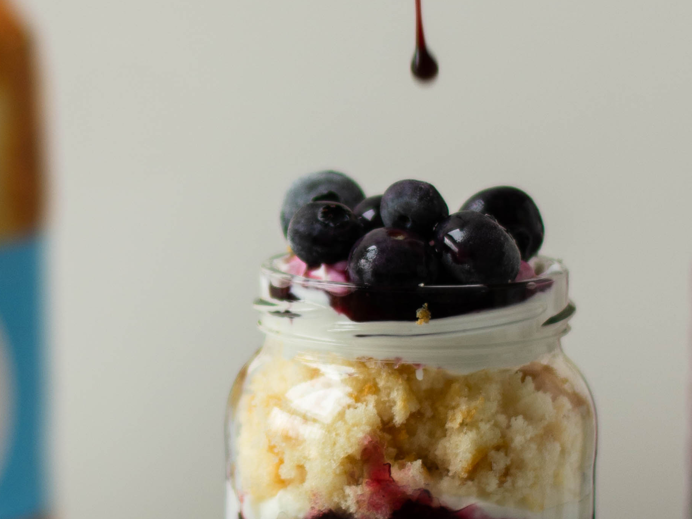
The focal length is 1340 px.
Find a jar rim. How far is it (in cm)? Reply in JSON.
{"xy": [411, 334], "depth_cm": 25.3}
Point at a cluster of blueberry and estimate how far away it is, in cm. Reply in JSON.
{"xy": [409, 231], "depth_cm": 26.0}
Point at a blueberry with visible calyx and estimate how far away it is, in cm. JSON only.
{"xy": [392, 259], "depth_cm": 25.0}
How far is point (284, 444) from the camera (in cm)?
26.3
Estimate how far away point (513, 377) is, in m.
0.261
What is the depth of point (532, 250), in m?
0.281
